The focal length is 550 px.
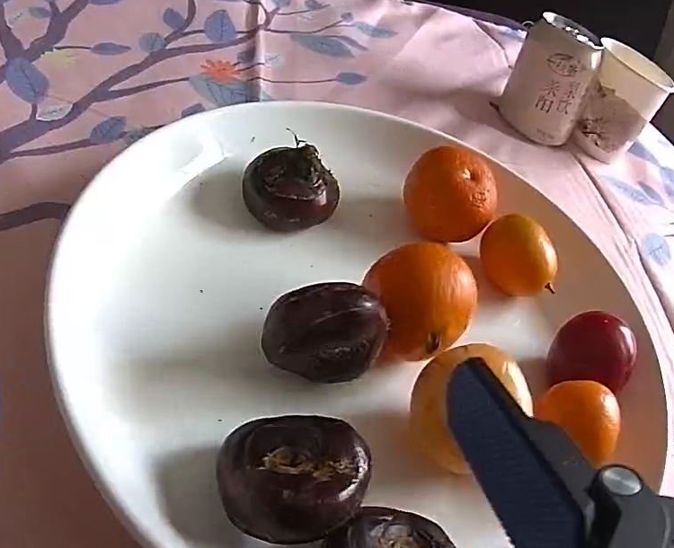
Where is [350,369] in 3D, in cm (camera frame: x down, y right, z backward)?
(3.2, 0.5, -18.4)

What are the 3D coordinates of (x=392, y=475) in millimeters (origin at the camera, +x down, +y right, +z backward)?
(69, 21, -181)

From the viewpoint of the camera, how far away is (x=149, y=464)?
150mm

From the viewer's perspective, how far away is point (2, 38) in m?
0.298

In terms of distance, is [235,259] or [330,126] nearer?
[235,259]

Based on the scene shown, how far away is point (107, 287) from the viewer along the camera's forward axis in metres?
0.178

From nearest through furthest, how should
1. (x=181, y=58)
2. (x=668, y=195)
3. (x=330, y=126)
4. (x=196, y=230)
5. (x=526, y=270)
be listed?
1. (x=196, y=230)
2. (x=526, y=270)
3. (x=330, y=126)
4. (x=181, y=58)
5. (x=668, y=195)

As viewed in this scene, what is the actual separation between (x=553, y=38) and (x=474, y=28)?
0.676 ft

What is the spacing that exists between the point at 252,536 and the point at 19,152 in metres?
0.207

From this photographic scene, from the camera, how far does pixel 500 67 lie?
0.481 m

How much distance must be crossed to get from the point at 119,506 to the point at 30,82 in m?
0.267

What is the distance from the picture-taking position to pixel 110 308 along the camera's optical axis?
175mm

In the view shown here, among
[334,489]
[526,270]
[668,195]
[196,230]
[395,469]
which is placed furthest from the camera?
[668,195]

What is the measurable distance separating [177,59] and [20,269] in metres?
0.200

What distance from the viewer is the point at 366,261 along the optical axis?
24.9 cm

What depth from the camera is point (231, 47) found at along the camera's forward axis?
1.182 feet

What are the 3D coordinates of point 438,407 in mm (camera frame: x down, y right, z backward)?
(43, 34, -173)

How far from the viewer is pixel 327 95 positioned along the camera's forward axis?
35.0 cm

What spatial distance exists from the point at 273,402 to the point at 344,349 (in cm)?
3.3

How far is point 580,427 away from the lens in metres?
0.180

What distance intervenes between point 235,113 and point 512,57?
1.213ft

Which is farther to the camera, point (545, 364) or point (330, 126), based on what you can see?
point (330, 126)

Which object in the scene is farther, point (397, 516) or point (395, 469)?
point (395, 469)
